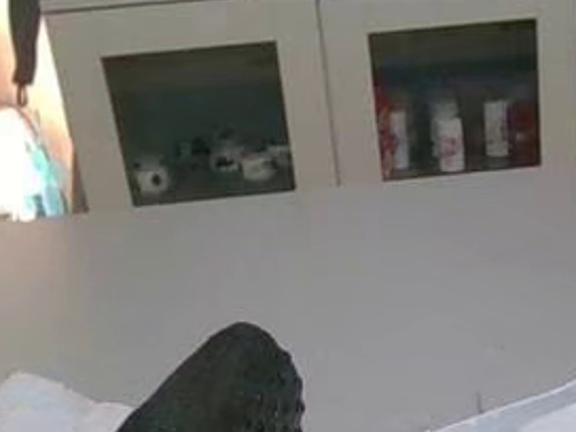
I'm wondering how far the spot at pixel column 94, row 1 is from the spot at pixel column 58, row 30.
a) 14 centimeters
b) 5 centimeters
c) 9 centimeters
b
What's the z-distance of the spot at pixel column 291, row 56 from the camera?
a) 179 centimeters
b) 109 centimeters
b
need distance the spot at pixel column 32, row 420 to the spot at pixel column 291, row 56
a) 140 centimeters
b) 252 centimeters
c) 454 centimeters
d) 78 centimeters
d
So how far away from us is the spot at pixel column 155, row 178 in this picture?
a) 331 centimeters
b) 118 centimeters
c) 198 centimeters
b
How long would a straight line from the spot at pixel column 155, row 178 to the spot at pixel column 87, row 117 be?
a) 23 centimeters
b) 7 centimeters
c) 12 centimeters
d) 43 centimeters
c
